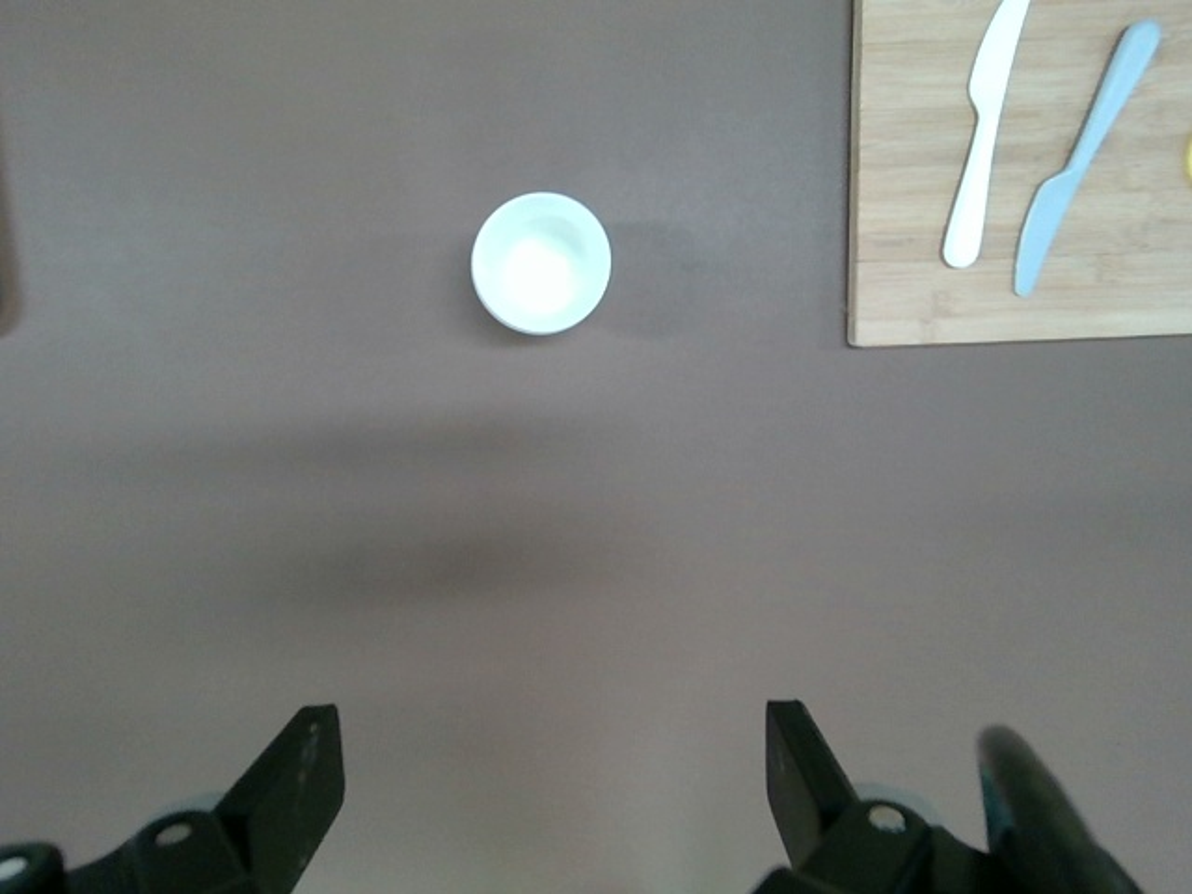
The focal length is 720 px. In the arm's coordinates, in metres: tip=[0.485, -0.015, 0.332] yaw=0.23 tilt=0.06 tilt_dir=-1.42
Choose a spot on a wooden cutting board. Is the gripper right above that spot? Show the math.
Wooden cutting board: pixel (913, 222)
Spot straight below the gripper: (581, 449)
Gap right in the image: about 0.218 m
Gap up in the image: about 0.148 m
Image right, in the arm's axes = (cos(yaw), sin(yaw)) = (cos(0.23), sin(0.23)) = (0.974, 0.228)
Image up, in the arm's axes = (-sin(yaw), cos(yaw)) = (-0.228, 0.974)
Move = gap right * image right + gap up * image up = 0.218 * (0.974, 0.228) + 0.148 * (-0.228, 0.974) = (0.179, 0.194) m
New position = tip + move = (0.485, -0.015) + (0.179, 0.194) = (0.664, 0.179) m
Distance to move = sqrt(0.179^2 + 0.194^2) = 0.264 m
Lined up (within 0.02 m)? 0.264 >= 0.02, so no
